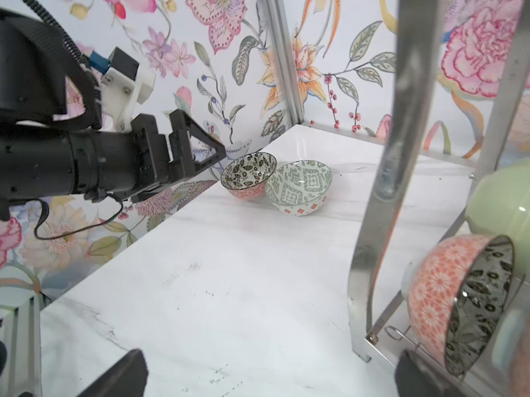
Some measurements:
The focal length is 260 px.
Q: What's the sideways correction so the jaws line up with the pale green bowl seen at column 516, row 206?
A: Something like 8.7in to the right.
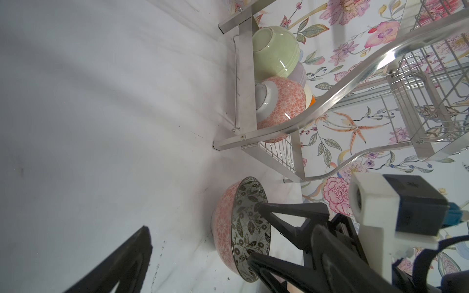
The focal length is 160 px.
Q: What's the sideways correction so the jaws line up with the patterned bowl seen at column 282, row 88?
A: Something like 3.2in to the right.
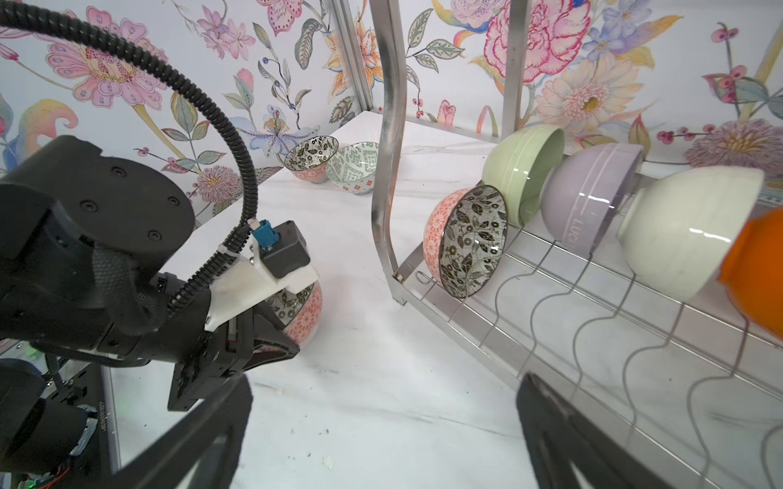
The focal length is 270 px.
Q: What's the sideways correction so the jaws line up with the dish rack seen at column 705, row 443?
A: Something like 10.2in to the right.
